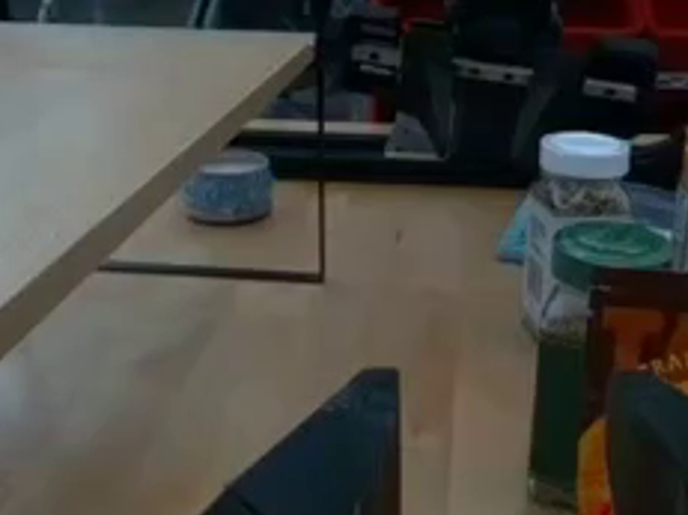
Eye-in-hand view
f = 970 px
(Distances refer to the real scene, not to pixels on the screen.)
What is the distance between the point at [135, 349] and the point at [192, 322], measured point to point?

Taking depth into account, the point at [135, 349] and the point at [192, 322] are 0.040 meters apart.

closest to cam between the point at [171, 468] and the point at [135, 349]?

Of the point at [171, 468] and the point at [135, 349], nearest the camera position is the point at [171, 468].

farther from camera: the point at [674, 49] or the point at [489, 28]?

For the point at [674, 49] versus the point at [489, 28], the deeper object is the point at [674, 49].

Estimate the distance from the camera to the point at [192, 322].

The point at [192, 322] is at a depth of 0.538 meters.

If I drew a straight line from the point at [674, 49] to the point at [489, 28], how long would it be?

From the point at [674, 49] to the point at [489, 28] it is 1.470 meters.

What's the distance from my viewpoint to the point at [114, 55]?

The estimated depth of the point at [114, 55] from the camera is 0.470 meters.

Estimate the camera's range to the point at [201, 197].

The distance from the camera to the point at [201, 197] is 0.675 meters.

